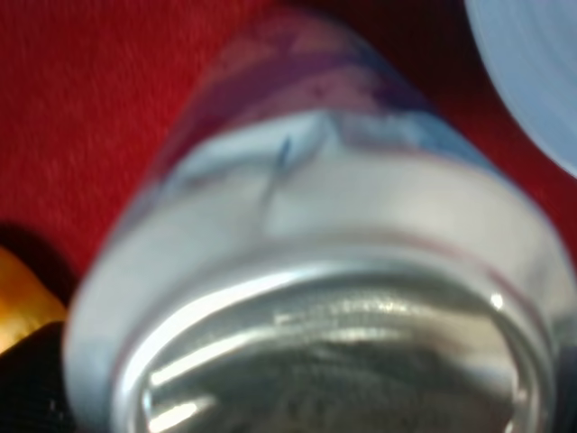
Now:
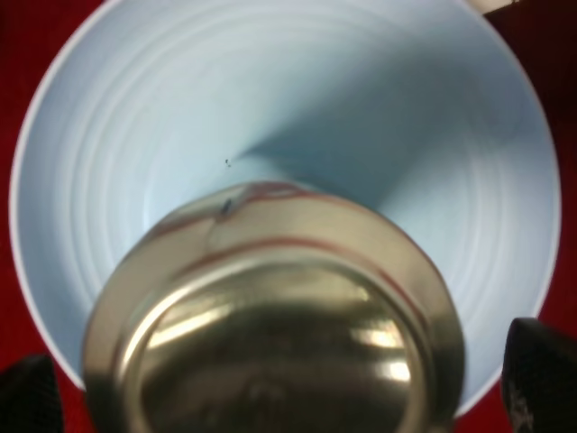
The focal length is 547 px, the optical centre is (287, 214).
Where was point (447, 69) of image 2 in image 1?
out of view
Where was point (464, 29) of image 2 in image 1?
out of view
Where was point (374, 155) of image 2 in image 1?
out of view
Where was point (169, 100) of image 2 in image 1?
out of view
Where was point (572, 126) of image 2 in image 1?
out of view
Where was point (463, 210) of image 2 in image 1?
out of view
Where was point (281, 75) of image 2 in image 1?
out of view
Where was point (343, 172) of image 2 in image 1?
out of view
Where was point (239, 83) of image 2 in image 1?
out of view
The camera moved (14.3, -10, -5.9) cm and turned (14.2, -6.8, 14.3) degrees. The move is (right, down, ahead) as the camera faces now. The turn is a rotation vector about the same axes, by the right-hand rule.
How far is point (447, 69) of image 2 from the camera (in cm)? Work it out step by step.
In image 1: out of view, so can't triangulate
Depth ≈ 22.4 cm
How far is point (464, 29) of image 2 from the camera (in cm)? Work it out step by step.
In image 1: out of view, so can't triangulate
Depth ≈ 21.7 cm
